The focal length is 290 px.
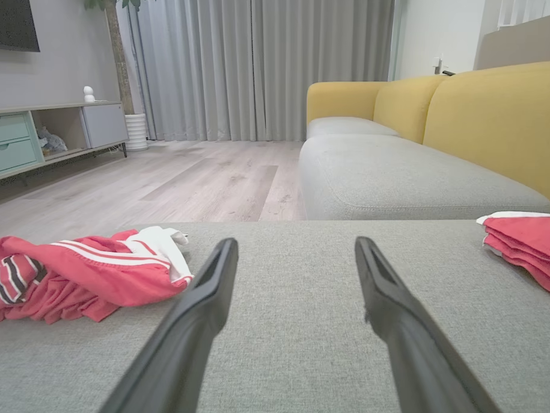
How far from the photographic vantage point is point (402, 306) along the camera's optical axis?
0.071m

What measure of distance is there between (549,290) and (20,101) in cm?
294.3

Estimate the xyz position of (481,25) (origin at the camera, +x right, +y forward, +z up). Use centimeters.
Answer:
(113.8, 156.0, 100.3)

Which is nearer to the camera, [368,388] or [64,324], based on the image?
[368,388]

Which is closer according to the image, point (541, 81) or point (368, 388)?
point (368, 388)

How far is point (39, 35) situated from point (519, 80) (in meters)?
3.065

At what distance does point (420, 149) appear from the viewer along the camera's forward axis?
44.13 inches

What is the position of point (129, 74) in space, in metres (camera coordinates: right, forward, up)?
(-1.700, 3.608, 1.547)

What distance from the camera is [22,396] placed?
20.1 centimetres

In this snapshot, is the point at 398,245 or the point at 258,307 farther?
the point at 398,245

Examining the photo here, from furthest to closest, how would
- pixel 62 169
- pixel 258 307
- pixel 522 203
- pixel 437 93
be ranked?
1. pixel 62 169
2. pixel 437 93
3. pixel 522 203
4. pixel 258 307

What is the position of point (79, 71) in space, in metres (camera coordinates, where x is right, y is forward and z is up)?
(-1.734, 2.727, 1.191)

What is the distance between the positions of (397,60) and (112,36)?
2.836 m

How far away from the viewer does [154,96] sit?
145.58 inches

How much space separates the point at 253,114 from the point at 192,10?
126.6 centimetres

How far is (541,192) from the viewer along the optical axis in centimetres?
74.0

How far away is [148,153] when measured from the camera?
304.7 cm

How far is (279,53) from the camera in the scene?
344.9cm

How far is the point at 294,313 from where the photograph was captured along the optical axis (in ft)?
0.843

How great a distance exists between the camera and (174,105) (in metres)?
3.718

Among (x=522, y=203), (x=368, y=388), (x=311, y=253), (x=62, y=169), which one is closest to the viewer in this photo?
(x=368, y=388)

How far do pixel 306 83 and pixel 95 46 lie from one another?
218.0 cm

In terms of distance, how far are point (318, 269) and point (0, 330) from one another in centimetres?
31.3
